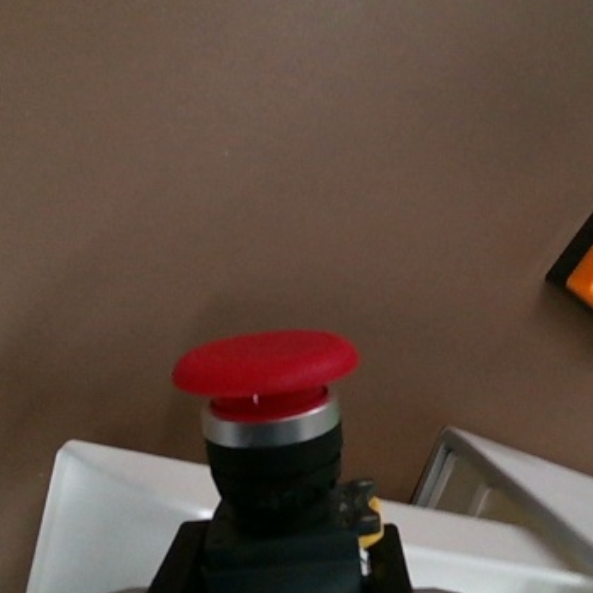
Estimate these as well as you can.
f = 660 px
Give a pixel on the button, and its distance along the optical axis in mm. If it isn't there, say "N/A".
column 269, row 371, 138 millimetres
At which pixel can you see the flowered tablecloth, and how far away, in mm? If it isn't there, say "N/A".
N/A
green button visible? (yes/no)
no
